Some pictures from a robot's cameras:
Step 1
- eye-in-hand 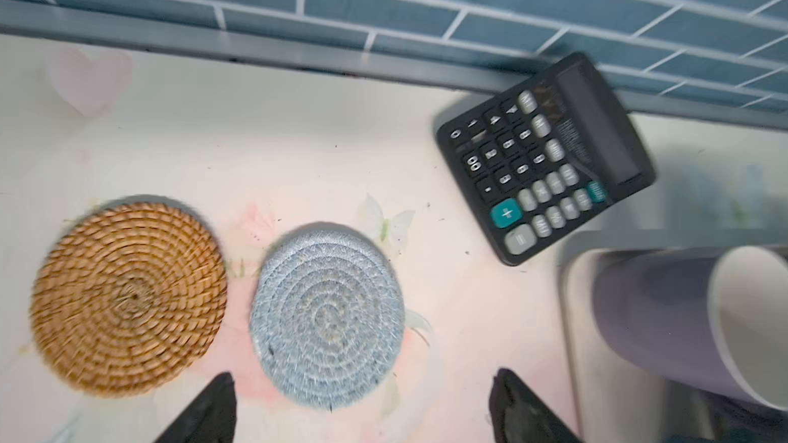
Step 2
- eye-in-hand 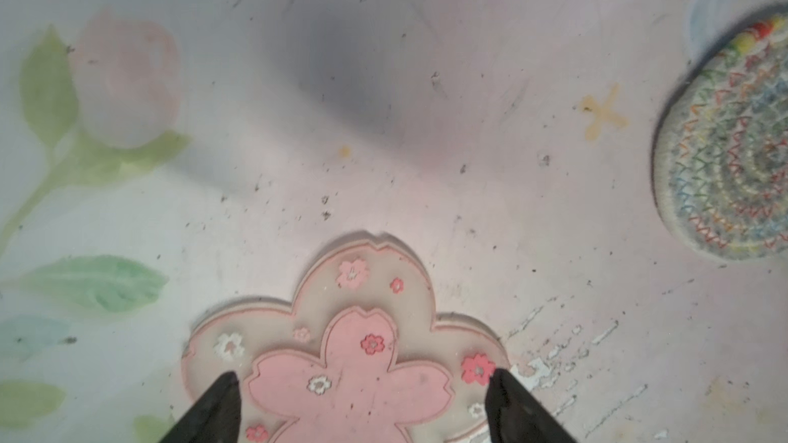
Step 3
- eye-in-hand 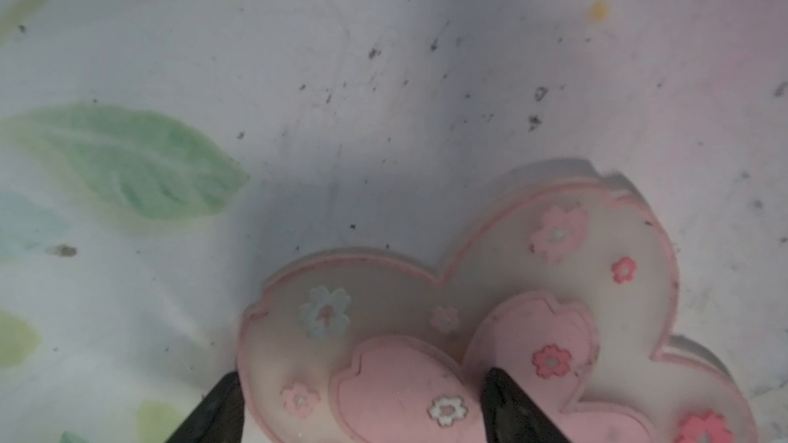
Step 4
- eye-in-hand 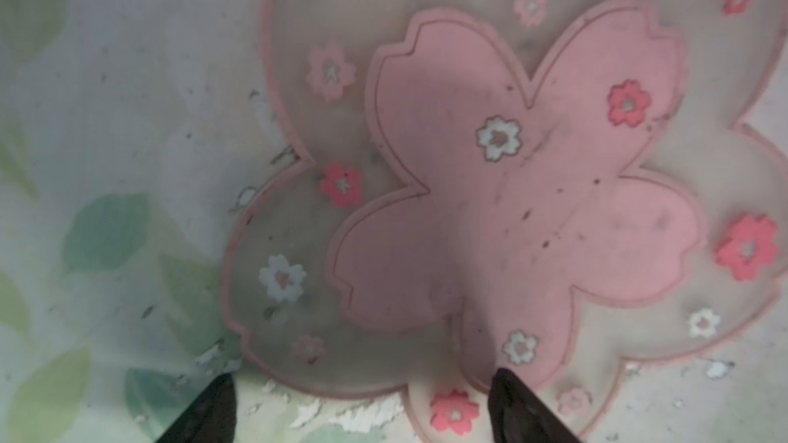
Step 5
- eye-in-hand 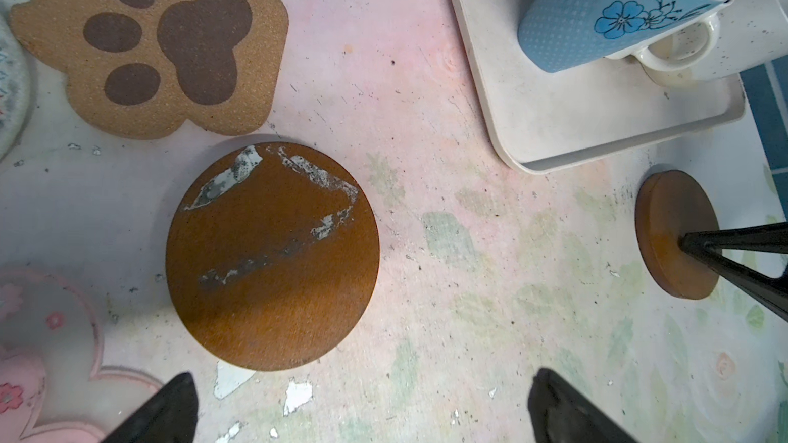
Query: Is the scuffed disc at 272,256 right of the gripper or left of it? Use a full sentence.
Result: The scuffed disc at 272,256 lies to the gripper's left.
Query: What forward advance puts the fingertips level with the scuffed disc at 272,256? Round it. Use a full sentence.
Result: The forward distance from the fingertips along the gripper's axis to the scuffed disc at 272,256 is 0.08 metres.
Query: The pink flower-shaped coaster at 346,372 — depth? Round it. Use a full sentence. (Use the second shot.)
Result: The distance between the lens and the pink flower-shaped coaster at 346,372 is 0.16 metres.
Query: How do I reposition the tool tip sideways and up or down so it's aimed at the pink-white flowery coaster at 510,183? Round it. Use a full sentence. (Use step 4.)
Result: For the TCP to aim directly at the pink-white flowery coaster at 510,183, the required in-plane correction is 0.04 metres right and 0.05 metres up.
